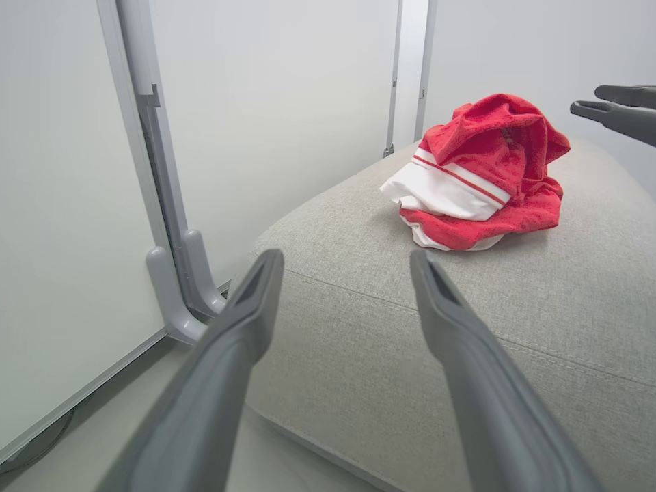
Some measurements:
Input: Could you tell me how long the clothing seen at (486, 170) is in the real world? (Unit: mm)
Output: 183 millimetres
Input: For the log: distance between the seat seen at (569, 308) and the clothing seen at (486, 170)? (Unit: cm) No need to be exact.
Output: 14 centimetres
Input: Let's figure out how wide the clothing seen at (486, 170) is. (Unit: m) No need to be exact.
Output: 0.13 metres
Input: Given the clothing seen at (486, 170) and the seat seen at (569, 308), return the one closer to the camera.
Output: The seat
